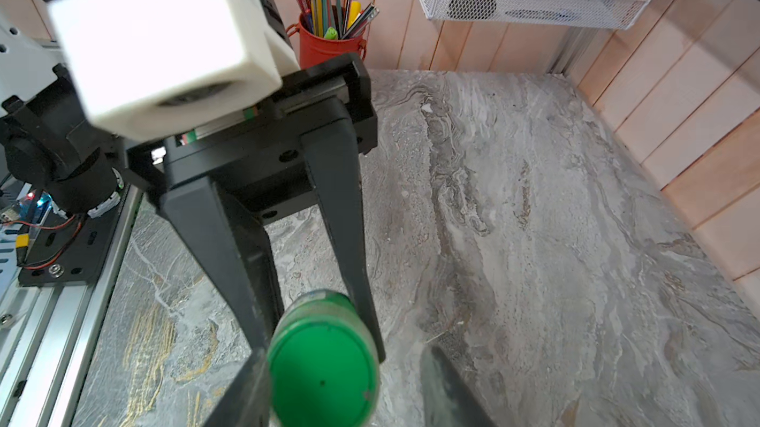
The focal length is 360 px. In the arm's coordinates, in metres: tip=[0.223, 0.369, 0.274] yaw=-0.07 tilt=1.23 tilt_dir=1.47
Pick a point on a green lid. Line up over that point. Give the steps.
Green lid: pixel (322, 384)
Where the gripper would land: (352, 369)
Offset right in the picture ≈ -0.008 m
Offset up in the picture ≈ -0.004 m
Picture right, in the arm's axes = (cos(yaw), sin(yaw)) = (cos(-0.07), sin(-0.07)) = (0.998, -0.070)
Picture up, in the arm's axes = (-sin(yaw), cos(yaw)) = (0.070, 0.998)
Move = offset right * picture right + offset up * picture up = -0.008 * (0.998, -0.070) + (-0.004) * (0.070, 0.998) = (-0.008, -0.003) m
Target = tip + move = (0.223, 0.369) + (-0.008, -0.003) = (0.215, 0.366) m
Distance to move = sqrt((-0.008)^2 + (-0.003)^2) = 0.009 m
Lined up already (within 0.02 m)? 0.009 < 0.02, so yes
